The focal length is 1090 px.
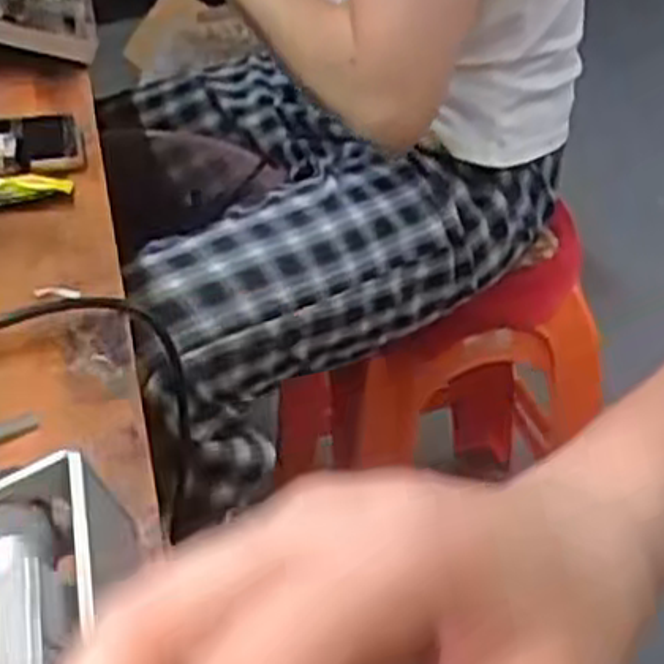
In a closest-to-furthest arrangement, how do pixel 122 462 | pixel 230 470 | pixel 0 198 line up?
1. pixel 122 462
2. pixel 0 198
3. pixel 230 470

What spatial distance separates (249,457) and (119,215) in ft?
1.656

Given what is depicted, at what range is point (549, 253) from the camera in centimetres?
104.9

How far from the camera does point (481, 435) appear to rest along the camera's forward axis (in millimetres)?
1505

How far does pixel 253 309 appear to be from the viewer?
2.452ft

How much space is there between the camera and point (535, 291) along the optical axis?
1069 mm

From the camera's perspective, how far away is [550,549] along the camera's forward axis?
205 millimetres

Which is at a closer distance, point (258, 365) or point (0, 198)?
point (0, 198)

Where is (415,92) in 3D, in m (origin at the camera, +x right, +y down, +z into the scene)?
(0.062, -0.178, 0.832)

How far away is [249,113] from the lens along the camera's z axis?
3.652 ft

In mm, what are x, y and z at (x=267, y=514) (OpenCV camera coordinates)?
(-12, 34, 200)

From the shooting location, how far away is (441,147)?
3.033 feet

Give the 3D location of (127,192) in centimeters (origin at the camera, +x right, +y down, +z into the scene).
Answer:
(-22.1, -15.0, 120.0)

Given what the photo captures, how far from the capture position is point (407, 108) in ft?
2.748

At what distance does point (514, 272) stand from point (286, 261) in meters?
0.332

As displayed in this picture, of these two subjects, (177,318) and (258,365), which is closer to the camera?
(177,318)

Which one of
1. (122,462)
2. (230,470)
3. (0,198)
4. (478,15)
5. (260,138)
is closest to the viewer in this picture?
(122,462)

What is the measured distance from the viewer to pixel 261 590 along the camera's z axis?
0.179 m

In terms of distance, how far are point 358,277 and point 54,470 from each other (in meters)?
0.510

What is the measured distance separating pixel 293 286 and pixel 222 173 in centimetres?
42.9

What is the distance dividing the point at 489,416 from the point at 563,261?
0.471 meters

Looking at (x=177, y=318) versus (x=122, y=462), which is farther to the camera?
(x=177, y=318)

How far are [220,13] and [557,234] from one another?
3.295 ft
